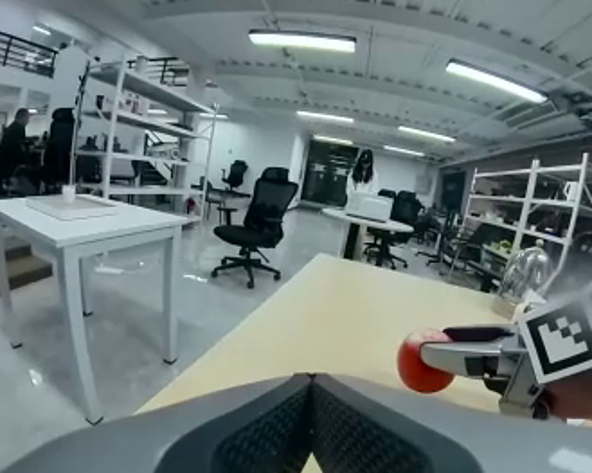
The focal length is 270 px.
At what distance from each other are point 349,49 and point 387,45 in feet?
2.49

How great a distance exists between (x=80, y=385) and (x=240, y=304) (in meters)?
1.33

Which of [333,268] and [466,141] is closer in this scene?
[333,268]

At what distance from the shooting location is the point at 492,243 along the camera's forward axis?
12.138 feet

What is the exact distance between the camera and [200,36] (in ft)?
10.94

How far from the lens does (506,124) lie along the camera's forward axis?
3.53 meters

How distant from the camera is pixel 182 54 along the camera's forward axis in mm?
3482

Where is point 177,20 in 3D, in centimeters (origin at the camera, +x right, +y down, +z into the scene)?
(-156.0, -282.5, 288.6)

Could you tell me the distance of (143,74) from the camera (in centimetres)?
238.5

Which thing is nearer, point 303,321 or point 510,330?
point 510,330

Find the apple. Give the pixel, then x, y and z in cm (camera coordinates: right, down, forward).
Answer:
(420,365), at (15.0, 15.7, 29.0)

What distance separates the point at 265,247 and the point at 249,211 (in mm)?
505

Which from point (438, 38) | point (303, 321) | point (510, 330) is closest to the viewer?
point (510, 330)

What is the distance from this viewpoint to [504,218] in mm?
3683

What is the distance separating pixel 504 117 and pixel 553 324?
4.90 metres

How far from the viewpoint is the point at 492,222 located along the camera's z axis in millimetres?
3474

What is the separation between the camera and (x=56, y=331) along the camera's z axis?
1250 millimetres

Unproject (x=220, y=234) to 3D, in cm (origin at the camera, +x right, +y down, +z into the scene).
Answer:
(-67.5, -1.9, 238.8)
